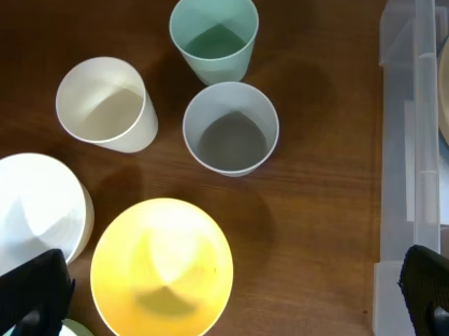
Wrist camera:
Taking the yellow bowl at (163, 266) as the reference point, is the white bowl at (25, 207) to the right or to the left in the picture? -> left
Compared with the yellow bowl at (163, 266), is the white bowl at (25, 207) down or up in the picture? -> up
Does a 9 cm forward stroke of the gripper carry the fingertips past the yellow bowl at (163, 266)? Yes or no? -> no
